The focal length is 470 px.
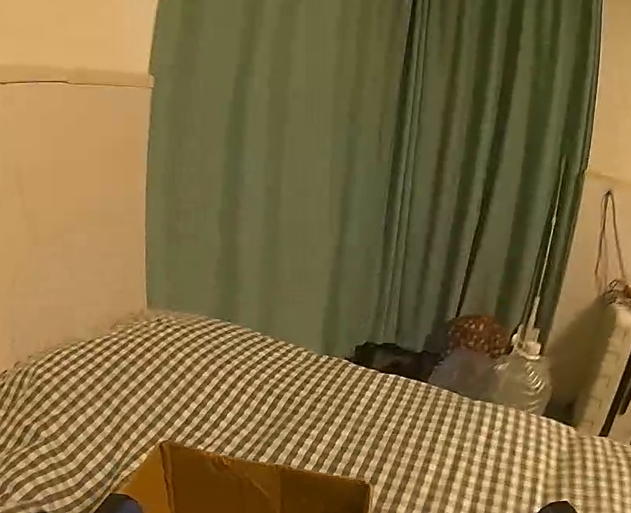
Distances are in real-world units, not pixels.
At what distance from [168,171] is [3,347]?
0.506 meters

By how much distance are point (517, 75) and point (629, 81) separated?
54.0cm

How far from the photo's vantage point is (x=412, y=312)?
93.84 inches

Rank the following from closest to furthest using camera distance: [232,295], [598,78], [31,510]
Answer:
[31,510]
[232,295]
[598,78]

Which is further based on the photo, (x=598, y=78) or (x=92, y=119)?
(x=598, y=78)

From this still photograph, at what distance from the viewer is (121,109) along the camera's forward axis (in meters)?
0.783

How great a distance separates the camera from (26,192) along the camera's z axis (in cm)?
63.4

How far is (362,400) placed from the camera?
2.142ft

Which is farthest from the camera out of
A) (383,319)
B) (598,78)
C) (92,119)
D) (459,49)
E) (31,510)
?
(383,319)

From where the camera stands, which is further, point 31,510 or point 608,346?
point 608,346

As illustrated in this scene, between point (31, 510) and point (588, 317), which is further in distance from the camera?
point (588, 317)

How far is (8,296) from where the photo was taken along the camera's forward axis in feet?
2.045

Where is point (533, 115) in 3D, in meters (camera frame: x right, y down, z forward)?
(1.014, -0.730, 2.006)

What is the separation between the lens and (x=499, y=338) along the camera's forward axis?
6.852ft

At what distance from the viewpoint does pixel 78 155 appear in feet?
2.354

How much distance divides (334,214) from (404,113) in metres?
0.787

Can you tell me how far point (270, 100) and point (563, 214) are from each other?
145.5 centimetres

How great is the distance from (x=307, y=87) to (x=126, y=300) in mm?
883

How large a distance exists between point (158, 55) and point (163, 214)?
0.349m

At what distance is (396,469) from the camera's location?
1.701 feet

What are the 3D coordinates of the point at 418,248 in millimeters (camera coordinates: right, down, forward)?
(510, -51, 2309)

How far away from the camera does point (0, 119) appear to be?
0.563 meters

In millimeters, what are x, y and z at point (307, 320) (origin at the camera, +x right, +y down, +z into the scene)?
(-31, 235, 1702)
